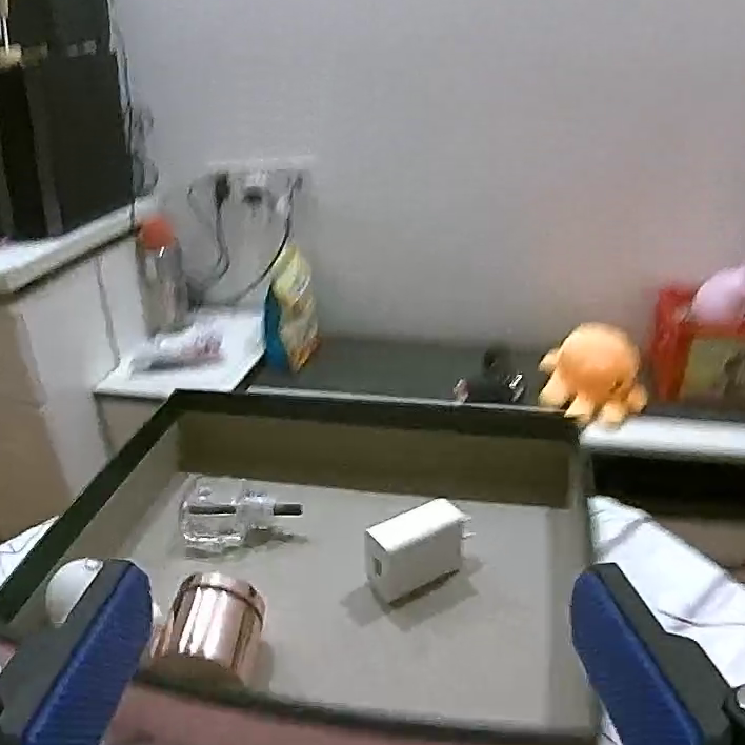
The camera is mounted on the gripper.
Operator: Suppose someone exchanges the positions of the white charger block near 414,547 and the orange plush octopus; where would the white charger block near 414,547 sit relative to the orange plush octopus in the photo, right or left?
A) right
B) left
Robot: A)
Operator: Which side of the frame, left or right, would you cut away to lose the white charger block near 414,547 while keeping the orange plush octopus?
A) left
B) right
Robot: A)
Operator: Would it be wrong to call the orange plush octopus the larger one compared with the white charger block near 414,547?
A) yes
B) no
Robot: B)
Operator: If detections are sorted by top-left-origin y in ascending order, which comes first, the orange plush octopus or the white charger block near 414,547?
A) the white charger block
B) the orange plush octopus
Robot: B)
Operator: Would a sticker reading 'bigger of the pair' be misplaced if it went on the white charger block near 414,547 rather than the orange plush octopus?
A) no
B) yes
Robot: B)
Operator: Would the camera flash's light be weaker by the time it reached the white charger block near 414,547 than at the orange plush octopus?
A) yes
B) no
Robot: B)
